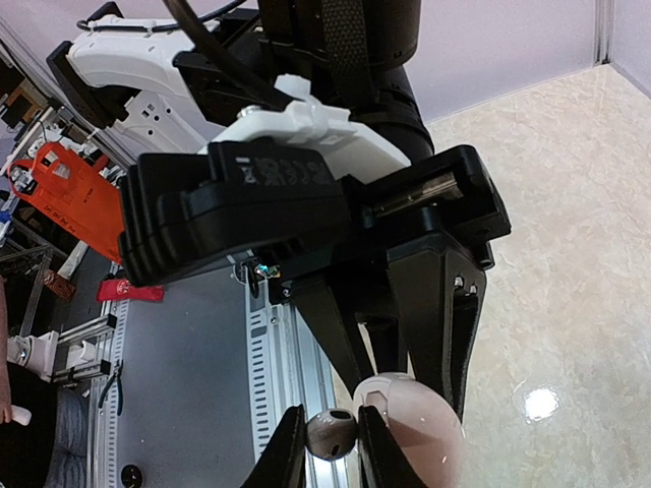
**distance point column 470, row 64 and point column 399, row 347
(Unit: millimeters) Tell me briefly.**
Point column 470, row 64 and point column 399, row 347 are 598mm apart.

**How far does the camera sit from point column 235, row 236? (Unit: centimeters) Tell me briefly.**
Point column 235, row 236 appears at a camera distance of 6.1cm.

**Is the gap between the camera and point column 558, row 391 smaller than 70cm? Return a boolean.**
True

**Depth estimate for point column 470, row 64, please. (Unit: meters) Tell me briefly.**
Point column 470, row 64 appears at a camera distance of 0.551m.

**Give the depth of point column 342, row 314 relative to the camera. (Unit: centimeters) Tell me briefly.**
Measured from the camera, point column 342, row 314 is 12.6cm away.

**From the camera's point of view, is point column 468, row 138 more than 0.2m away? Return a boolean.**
True

